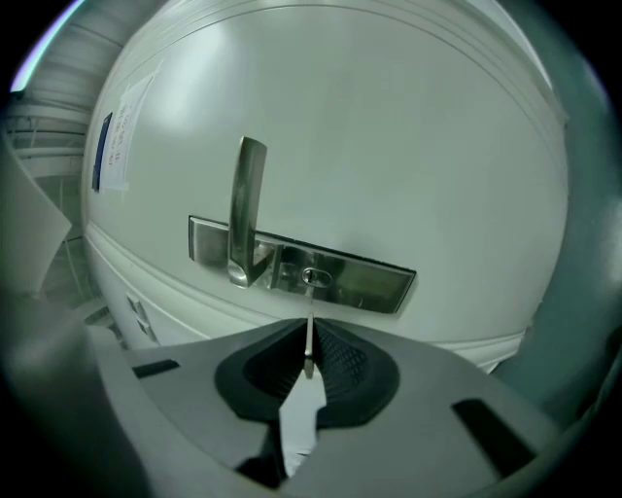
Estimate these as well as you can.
Between the keyhole @ (311, 277) and pixel (211, 233), how far is it? [cm]
14.7 centimeters
Is the keyhole @ (311, 277) nearer to the camera than pixel (250, 299), or the other way round?
The keyhole @ (311, 277)
Find the depth of pixel (211, 233). [cm]
17.8 centimeters
